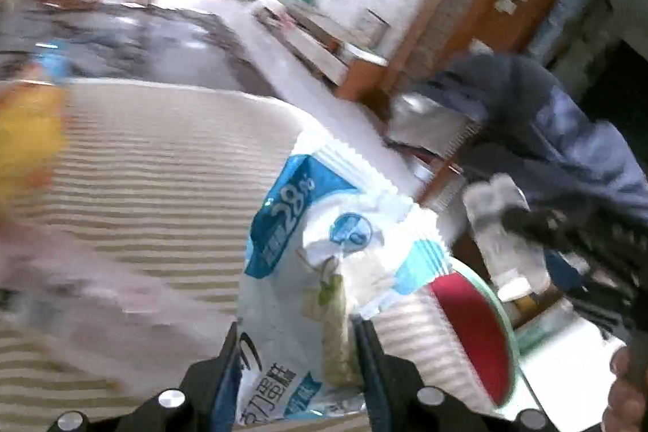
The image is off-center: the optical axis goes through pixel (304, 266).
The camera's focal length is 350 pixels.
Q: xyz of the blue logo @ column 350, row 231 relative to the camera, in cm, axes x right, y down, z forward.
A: (1.3, -0.4, 9.9)
